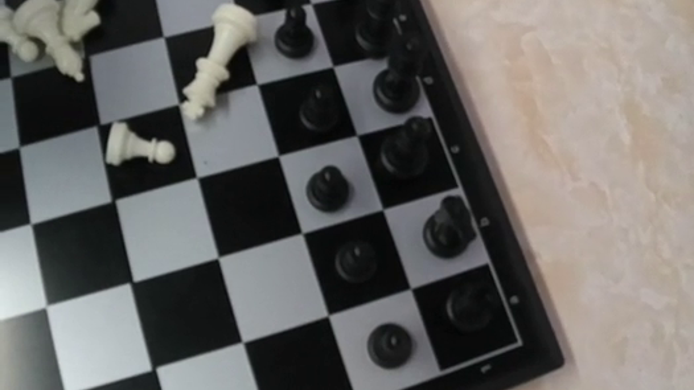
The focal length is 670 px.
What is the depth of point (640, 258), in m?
0.283
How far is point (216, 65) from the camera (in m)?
0.249
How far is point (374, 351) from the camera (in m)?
0.228
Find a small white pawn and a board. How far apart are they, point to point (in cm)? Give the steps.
Small white pawn: pixel (124, 146), depth ≈ 23.2 cm
Board: pixel (183, 328), depth ≈ 22.4 cm
Difference across the image ≈ 6.8 cm
Depth difference = 23.2 - 22.4 = 0.8 cm
Distance = √(difference across the image² + depth difference²) = √(6.8² + 0.8²) = 6.8 cm
